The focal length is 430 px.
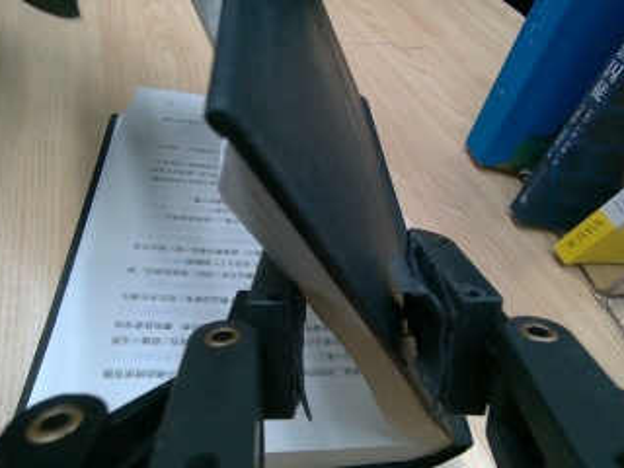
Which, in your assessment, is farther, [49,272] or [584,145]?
[584,145]

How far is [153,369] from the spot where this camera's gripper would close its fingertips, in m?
0.093

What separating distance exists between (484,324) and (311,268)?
0.032 metres

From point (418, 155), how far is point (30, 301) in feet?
0.802

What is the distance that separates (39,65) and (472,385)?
332 mm

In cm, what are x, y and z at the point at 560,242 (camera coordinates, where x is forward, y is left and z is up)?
(24.7, -14.8, -0.5)

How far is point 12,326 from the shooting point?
0.172m

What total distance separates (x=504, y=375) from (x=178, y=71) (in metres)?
0.313

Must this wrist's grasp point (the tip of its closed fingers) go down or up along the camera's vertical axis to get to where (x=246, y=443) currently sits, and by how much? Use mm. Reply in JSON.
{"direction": "down", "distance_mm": 18}

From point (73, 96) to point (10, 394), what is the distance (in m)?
0.193

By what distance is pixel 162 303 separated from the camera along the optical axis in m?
0.177

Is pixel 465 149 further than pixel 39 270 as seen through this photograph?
Yes

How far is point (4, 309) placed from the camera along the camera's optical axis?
6.94 inches

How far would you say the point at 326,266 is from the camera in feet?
0.223

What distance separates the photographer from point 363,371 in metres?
0.092

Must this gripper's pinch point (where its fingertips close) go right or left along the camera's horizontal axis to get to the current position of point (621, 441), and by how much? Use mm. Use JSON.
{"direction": "right", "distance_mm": 24}

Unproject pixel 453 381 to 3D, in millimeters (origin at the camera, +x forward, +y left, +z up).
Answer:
(76, -26, -27)

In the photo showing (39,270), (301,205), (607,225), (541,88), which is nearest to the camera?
(301,205)

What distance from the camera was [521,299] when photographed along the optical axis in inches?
9.05

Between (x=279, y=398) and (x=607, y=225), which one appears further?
(x=607, y=225)

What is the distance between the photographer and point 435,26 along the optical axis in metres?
0.469

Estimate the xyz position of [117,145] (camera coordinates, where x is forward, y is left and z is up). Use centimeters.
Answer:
(24.7, 11.2, 5.1)

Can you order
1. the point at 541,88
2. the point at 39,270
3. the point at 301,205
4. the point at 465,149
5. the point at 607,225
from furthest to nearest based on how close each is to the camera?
the point at 465,149 → the point at 541,88 → the point at 607,225 → the point at 39,270 → the point at 301,205

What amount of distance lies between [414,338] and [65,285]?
0.512 feet

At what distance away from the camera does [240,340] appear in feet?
0.225

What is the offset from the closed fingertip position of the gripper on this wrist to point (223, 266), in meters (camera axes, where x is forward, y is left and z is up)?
(0.081, 0.051, -0.008)

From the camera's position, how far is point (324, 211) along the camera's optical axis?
2.70 inches
